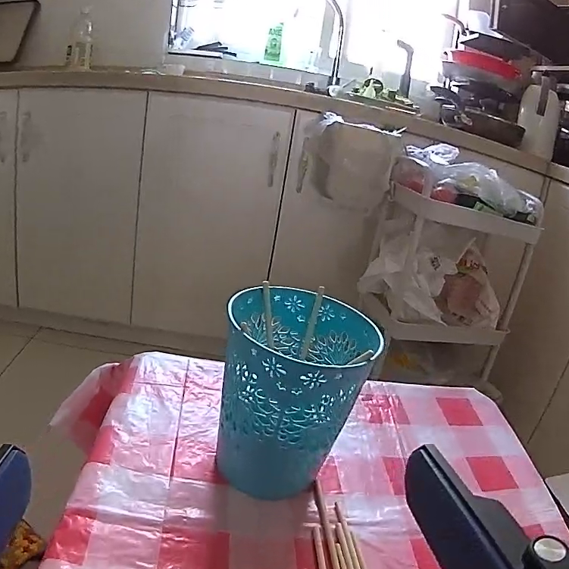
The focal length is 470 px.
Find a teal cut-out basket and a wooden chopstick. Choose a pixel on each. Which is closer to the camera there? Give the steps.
Teal cut-out basket: at (287, 408), depth ≈ 34.0 cm
Wooden chopstick: at (325, 521), depth ≈ 37.4 cm
Compare the depths: 34.0 < 37.4
Closer to the camera: teal cut-out basket
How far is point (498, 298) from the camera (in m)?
1.060
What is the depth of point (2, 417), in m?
1.031
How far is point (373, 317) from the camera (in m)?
1.111
